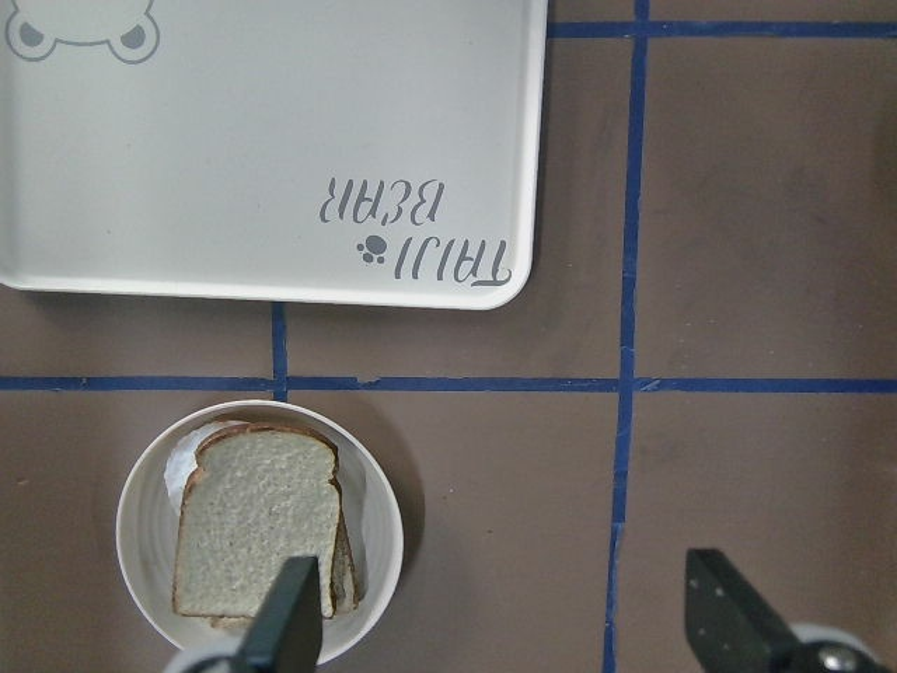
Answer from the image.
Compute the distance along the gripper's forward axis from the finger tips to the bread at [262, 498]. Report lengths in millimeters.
264 mm
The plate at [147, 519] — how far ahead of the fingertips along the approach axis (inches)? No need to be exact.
11 in
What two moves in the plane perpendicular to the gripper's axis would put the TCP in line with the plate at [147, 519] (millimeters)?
left by 227 mm, down by 104 mm
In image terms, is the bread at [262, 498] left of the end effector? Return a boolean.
true
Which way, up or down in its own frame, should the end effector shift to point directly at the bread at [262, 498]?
down
